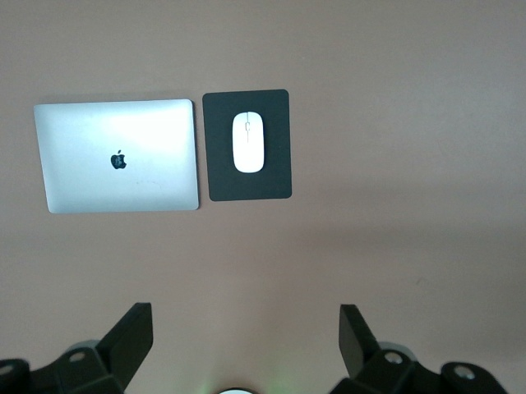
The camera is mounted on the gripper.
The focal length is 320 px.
### How long is the mouse, measured along its longest visible side? Answer in centimeters. Use a full sentence.
At full length, the mouse measures close to 11.3 centimetres.

### What is the depth value of the dark apple logo? Answer in centimeters. Use a full sentence.
The camera is separated from the dark apple logo by 61.7 centimetres.

### How wide does the mouse measure? Answer in centimeters. Use a full sentence.
The true width of the mouse is 5.7 centimetres.

### Tell me the distance from the viewpoint to the mouse. Answer in centimeters. Use a full sentence.
The z-distance from the camera to the mouse is 59.1 centimetres.

